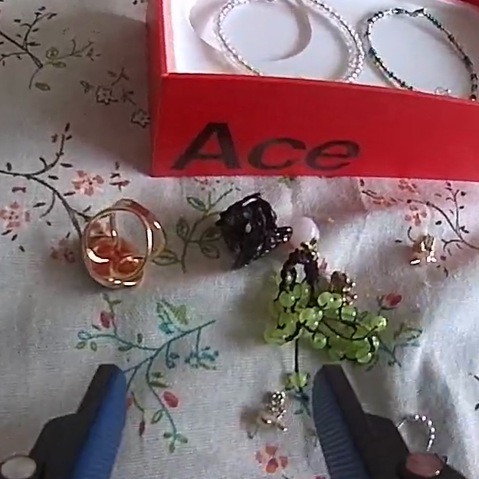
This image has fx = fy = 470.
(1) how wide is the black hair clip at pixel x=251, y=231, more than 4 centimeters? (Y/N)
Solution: N.
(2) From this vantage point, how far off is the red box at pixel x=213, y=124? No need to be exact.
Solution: 15 centimeters.
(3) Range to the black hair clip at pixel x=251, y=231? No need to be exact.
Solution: 16 centimeters.
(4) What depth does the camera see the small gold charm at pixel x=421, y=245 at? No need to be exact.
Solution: 18 centimeters.
